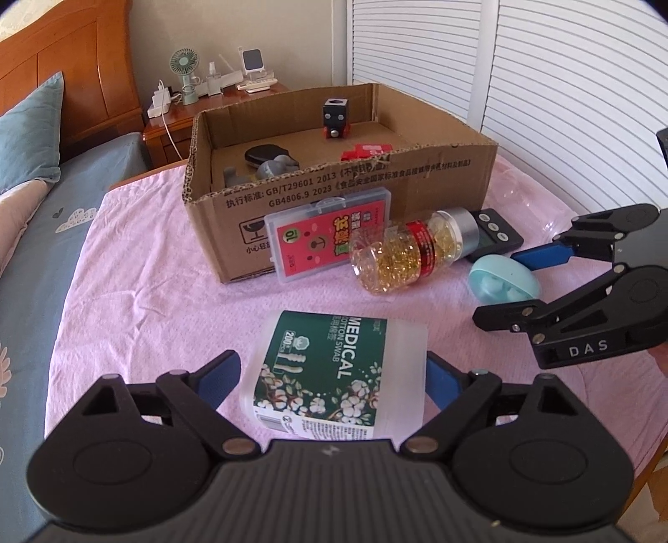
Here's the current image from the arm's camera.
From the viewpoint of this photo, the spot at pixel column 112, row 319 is 206 millimeters away.
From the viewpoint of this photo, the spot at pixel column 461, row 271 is 229 millimeters away.
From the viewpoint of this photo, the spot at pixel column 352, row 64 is 1075 millimeters away.
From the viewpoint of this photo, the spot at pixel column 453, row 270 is 231 millimeters away.
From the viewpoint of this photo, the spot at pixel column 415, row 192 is 227 millimeters away.
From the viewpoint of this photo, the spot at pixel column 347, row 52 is 1058 millimeters away.
